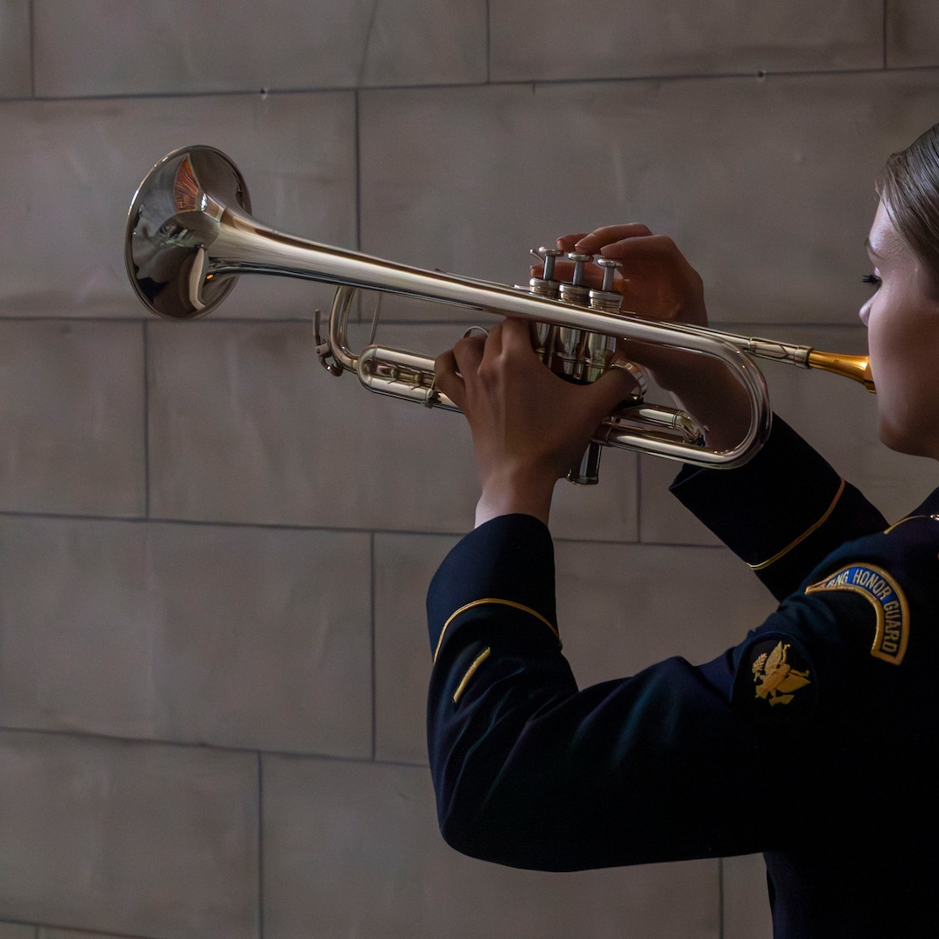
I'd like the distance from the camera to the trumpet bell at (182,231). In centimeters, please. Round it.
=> Depth: 131cm.
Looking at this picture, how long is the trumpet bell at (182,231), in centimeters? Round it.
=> Around 12cm, longest side.
